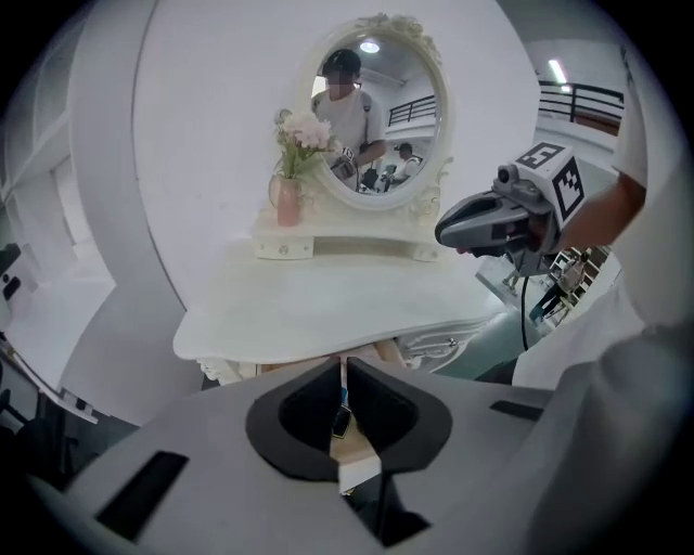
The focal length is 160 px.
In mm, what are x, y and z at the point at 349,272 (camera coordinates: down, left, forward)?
(-14, -9, 477)

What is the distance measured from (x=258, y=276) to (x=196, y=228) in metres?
0.36

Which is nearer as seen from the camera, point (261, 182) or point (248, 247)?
point (261, 182)

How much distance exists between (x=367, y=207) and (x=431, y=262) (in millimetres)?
345

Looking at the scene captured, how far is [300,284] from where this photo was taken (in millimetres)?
399

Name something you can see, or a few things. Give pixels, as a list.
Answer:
- oval mirror (374, 108)

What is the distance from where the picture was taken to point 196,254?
1.644 feet

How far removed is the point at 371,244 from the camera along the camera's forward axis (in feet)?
2.06

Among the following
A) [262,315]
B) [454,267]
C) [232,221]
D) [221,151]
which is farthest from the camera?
[454,267]

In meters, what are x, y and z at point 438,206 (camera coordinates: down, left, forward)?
(-0.302, -0.390, 0.612)

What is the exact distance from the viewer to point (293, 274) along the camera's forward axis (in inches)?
16.62

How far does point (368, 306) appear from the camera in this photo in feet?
1.25

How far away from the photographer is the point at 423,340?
0.41 meters

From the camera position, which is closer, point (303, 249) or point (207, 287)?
point (207, 287)

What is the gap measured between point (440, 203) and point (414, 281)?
1.287ft

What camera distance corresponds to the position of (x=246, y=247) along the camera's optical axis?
0.49 meters

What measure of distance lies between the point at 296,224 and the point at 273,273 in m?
0.16

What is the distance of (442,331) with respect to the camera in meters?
0.39
